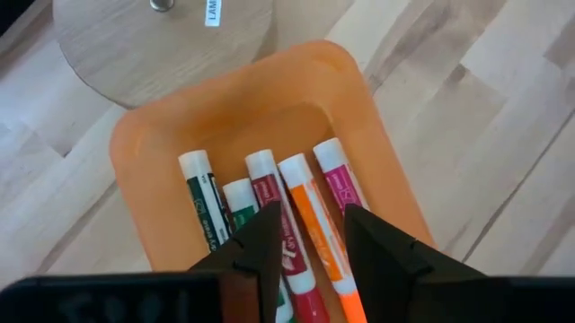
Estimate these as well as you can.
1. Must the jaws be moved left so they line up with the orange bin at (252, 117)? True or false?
True
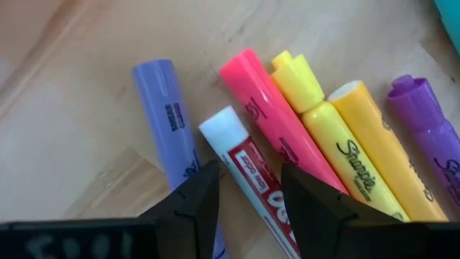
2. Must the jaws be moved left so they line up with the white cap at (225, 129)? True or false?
True
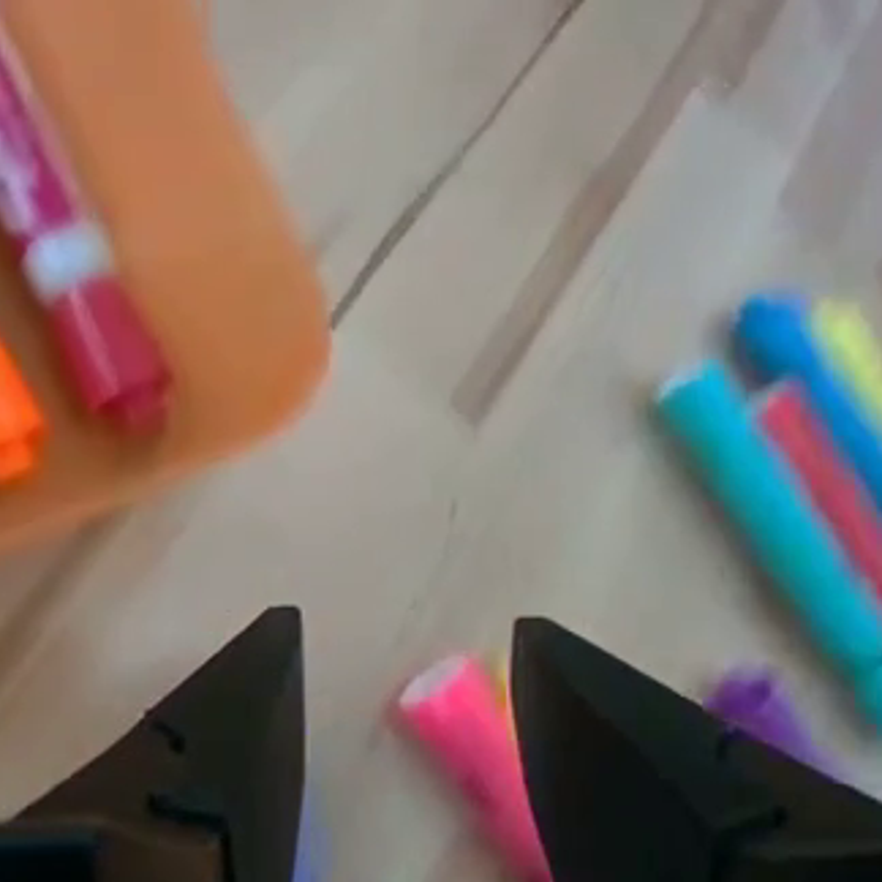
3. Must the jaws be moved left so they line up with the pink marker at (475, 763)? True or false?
False
